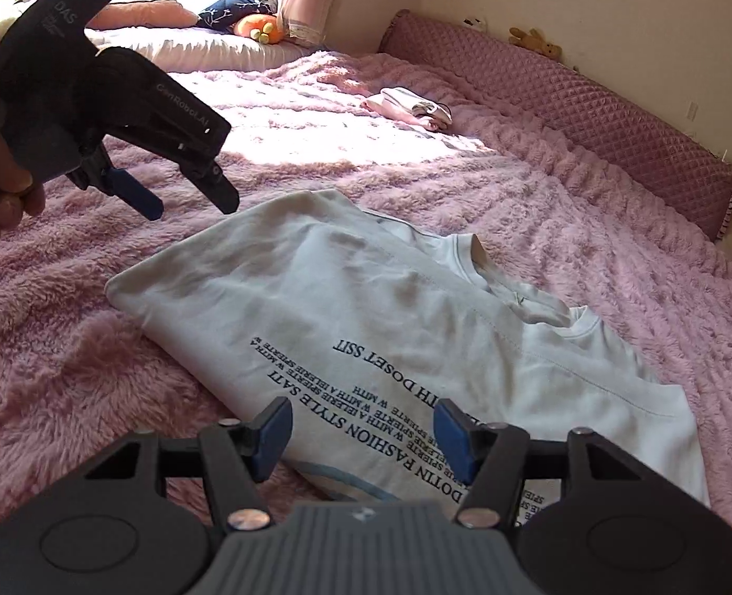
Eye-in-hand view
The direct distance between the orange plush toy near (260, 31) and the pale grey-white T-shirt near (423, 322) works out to 1.53 metres.
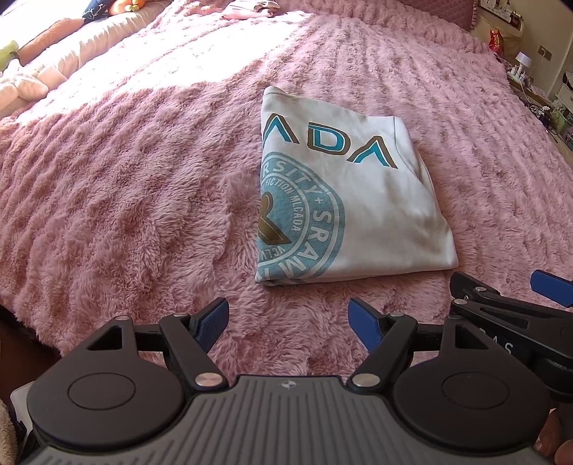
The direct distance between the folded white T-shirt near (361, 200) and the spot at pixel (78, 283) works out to 0.37 metres.
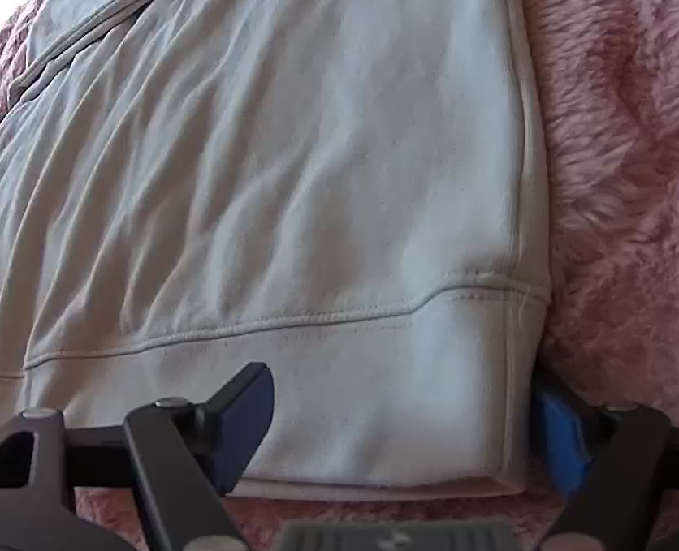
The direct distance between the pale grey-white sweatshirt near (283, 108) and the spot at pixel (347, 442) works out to 0.15 metres.
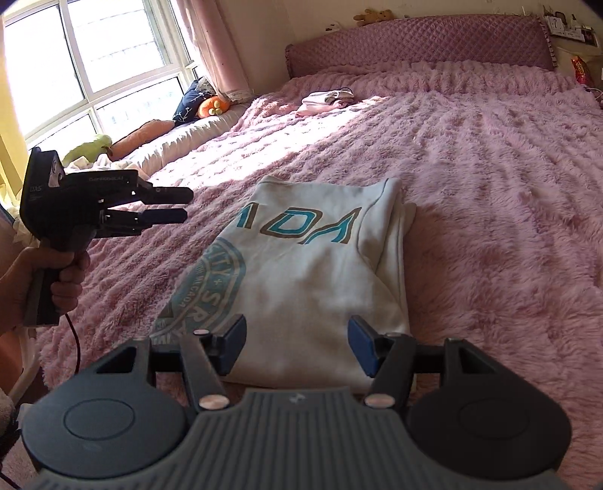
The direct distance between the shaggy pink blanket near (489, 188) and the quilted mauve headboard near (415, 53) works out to 1.72 metres.
